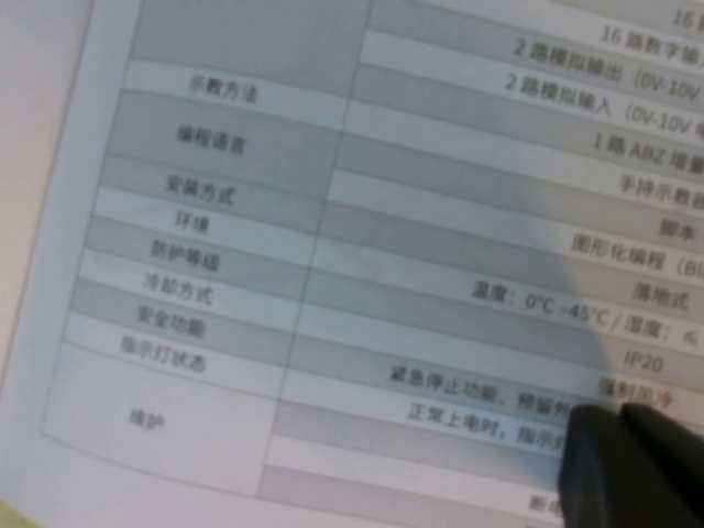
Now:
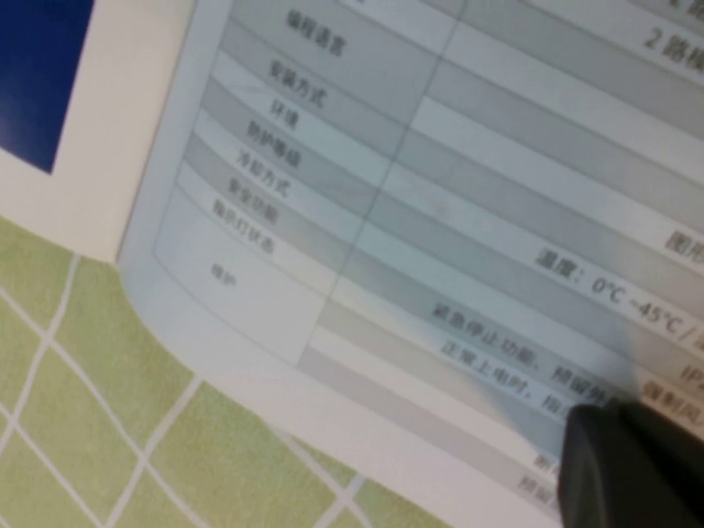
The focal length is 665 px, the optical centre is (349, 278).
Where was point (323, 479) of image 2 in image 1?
out of view
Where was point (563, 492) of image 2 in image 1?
on the gripper
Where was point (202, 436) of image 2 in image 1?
out of view
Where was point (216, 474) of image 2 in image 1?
out of view
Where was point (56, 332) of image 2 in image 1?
out of view
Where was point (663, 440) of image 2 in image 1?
on the gripper
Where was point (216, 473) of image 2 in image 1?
out of view
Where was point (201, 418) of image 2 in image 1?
out of view
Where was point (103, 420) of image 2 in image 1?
out of view
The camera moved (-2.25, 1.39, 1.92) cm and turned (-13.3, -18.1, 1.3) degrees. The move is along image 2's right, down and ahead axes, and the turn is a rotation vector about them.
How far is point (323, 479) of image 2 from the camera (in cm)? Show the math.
Match in image 1: out of view, so can't triangulate
Depth by eye: about 15.7 cm
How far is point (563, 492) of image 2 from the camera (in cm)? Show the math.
Match in image 1: it moves with the camera, so can't triangulate
Depth by eye: about 11.8 cm
